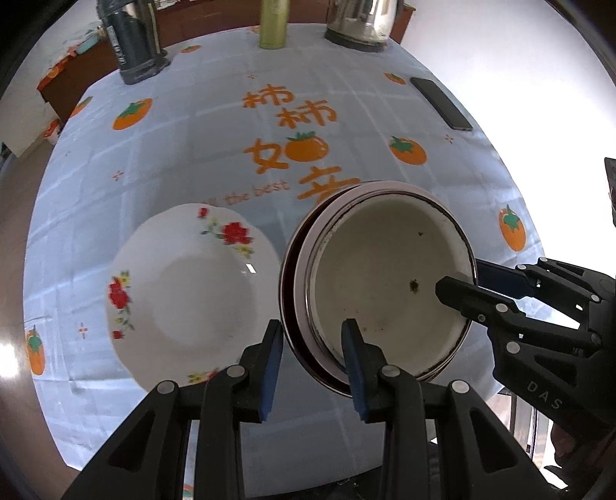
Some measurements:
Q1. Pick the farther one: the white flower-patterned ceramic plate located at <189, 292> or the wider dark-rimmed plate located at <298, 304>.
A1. The white flower-patterned ceramic plate

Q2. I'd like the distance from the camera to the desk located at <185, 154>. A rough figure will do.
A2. Approx. 0.25 metres

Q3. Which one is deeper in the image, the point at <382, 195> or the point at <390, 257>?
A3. The point at <390, 257>

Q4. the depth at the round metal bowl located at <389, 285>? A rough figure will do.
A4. Approx. 0.16 metres

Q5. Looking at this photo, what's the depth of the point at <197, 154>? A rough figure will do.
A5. Approx. 0.26 metres

